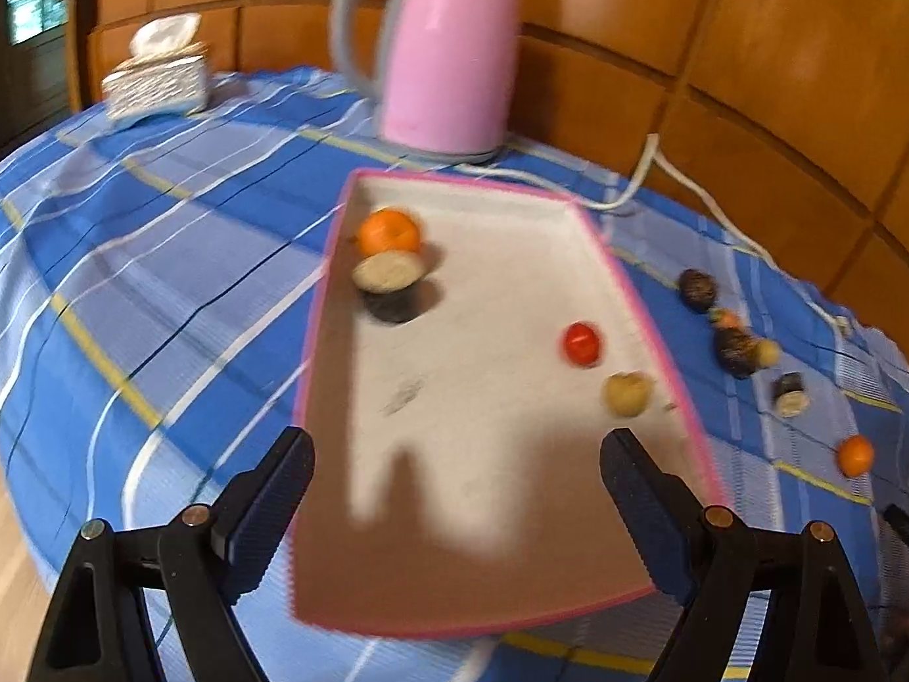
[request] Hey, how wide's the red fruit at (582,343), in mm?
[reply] Probably around 25mm.
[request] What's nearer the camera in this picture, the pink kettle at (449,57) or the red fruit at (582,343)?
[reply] The red fruit is nearer.
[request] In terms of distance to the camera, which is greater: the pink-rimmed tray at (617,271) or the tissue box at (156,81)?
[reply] Probably the tissue box.
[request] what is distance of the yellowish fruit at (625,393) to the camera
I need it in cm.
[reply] Approximately 19.9cm.
